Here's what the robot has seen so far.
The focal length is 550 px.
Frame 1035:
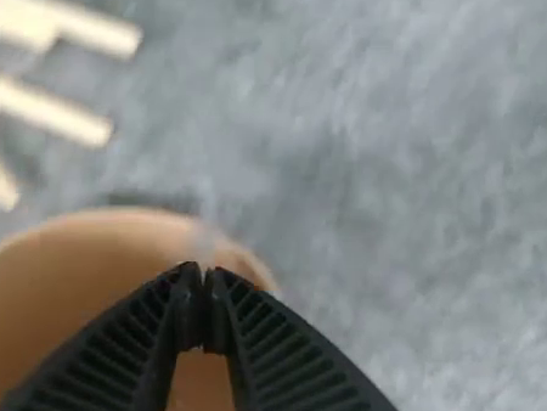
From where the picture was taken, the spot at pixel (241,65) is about 5.3 in away.
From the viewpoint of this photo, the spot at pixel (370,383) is 3.8 in away.
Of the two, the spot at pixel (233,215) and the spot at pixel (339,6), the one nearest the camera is the spot at pixel (339,6).
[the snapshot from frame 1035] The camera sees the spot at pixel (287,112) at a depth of 5.6 in.
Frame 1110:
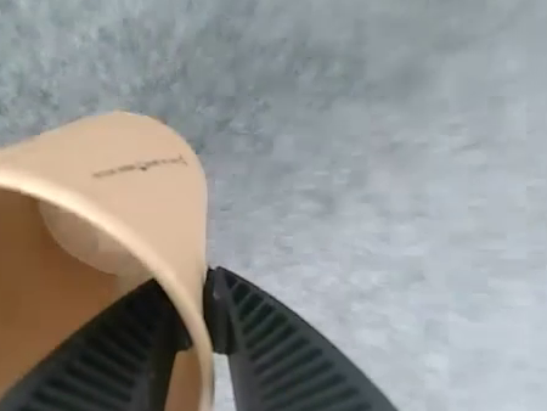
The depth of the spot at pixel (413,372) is 12.8 in.
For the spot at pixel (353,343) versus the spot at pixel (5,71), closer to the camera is the spot at pixel (5,71).
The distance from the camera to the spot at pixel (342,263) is 11.2 in.
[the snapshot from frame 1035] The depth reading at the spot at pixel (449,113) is 5.8 in.
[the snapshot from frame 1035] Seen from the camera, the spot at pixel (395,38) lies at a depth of 5.4 in.
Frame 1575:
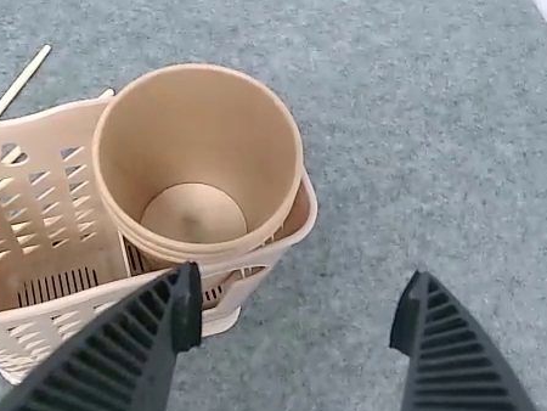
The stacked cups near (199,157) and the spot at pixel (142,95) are 2.2 in apart.
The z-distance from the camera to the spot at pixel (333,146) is 16.4 in.
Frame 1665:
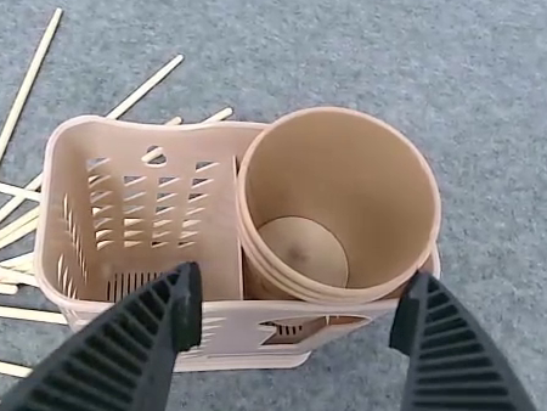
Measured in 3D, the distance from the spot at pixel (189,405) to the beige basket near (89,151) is 6.7 in.
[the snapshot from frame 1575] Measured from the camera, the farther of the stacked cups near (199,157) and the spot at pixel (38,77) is the spot at pixel (38,77).
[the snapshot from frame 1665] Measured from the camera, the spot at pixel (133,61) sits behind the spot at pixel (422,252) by 8.4 in.
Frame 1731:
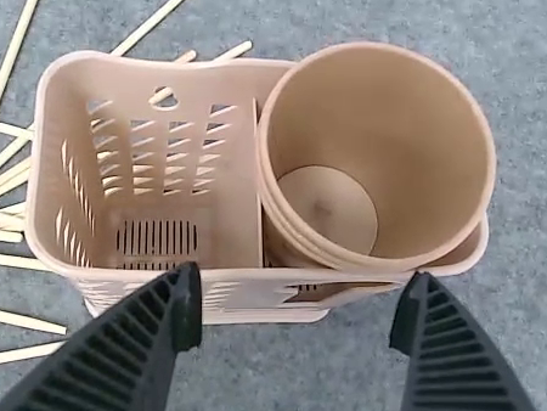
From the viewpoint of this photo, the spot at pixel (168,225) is 12.3 in away.
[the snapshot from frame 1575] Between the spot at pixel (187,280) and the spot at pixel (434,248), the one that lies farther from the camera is the spot at pixel (434,248).
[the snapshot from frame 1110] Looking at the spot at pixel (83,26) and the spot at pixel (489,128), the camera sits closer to the spot at pixel (83,26).
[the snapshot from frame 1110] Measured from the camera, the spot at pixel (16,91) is 8.3 in away.
